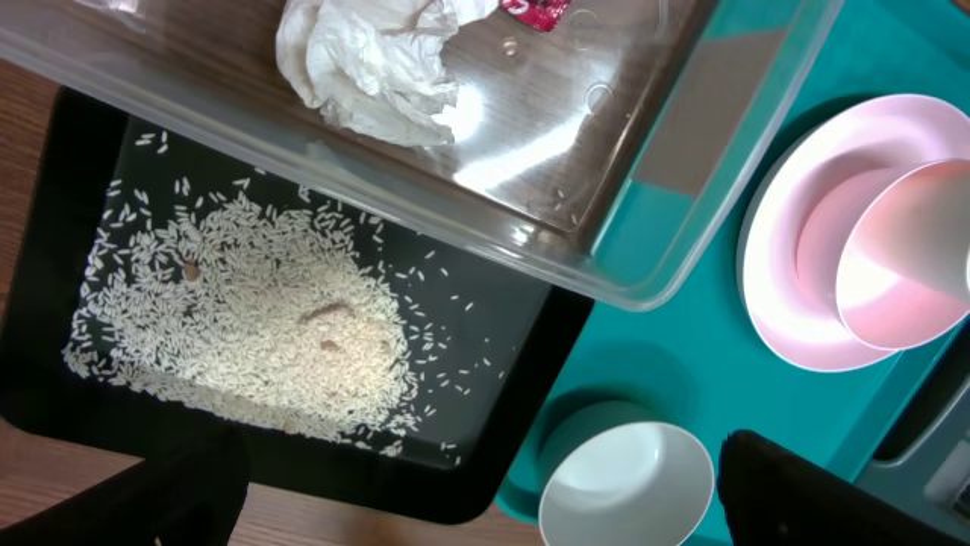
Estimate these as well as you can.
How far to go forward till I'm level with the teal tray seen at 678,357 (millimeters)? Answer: The teal tray seen at 678,357 is 215 mm ahead.
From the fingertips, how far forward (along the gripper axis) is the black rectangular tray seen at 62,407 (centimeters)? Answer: Approximately 14.2 cm.
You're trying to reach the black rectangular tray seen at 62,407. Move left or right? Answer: Left, that's it.
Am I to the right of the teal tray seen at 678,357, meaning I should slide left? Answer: no
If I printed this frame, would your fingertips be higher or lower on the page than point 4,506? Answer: In the frame, the fingertips appear higher than point 4,506.
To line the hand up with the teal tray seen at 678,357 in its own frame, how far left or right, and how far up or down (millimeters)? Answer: In the gripper frame, pointing the fingers straight at the teal tray seen at 678,357 calls for a shift of 135 mm right and 132 mm down.
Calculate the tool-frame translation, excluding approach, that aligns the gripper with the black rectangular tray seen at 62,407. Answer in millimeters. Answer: Move the gripper 238 mm left and 116 mm down.
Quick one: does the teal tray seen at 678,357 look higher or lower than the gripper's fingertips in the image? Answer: The teal tray seen at 678,357 is higher in the image.
